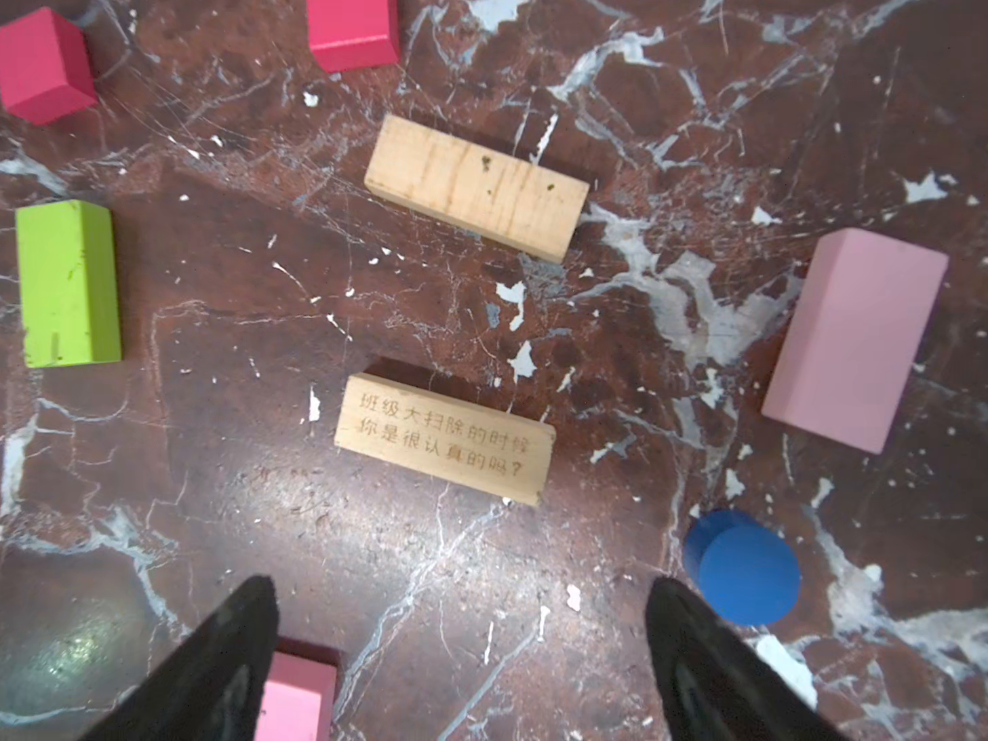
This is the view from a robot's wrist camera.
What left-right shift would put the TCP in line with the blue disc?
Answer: Right 9.5 cm.
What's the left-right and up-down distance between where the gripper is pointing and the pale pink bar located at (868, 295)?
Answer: Right 12.9 cm and up 3.5 cm.
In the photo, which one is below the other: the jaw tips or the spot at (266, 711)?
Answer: The spot at (266, 711).
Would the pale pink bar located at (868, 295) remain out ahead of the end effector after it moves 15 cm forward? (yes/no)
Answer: No.
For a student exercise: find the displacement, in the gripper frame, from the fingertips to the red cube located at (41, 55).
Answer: Left 16.2 cm, up 10.0 cm and forward 15.0 cm.
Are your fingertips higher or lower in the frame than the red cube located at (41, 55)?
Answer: Lower.
